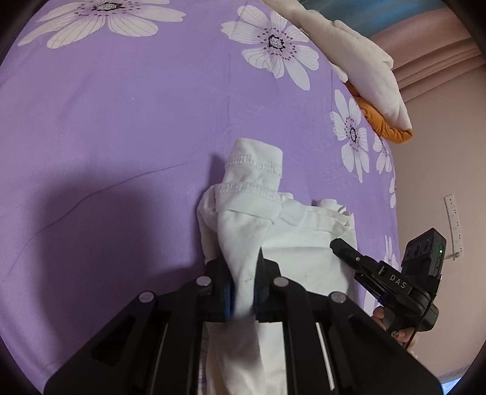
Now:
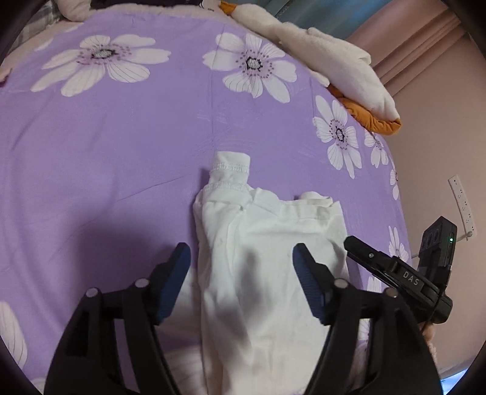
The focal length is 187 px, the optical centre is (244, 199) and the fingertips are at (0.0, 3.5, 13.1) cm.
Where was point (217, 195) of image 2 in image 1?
[241, 203]
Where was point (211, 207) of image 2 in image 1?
[232, 219]
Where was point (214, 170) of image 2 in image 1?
[236, 164]
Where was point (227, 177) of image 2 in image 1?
[255, 178]
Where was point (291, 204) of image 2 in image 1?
[311, 211]
